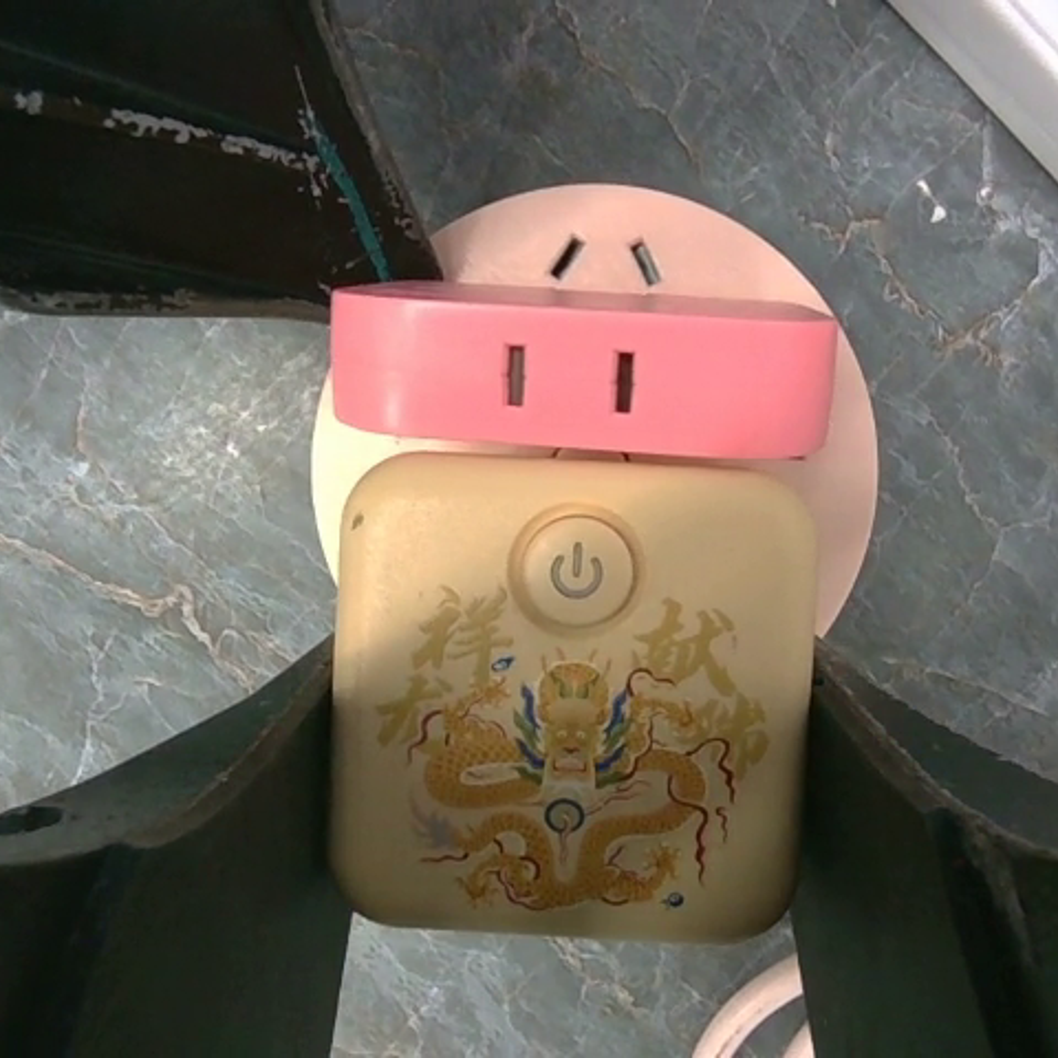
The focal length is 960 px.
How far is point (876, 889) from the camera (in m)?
0.092
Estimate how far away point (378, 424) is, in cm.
11.4
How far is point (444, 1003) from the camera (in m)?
0.211
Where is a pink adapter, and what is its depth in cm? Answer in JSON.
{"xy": [679, 375], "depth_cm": 11.0}
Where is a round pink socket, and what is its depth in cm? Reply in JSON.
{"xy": [629, 241], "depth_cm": 16.4}
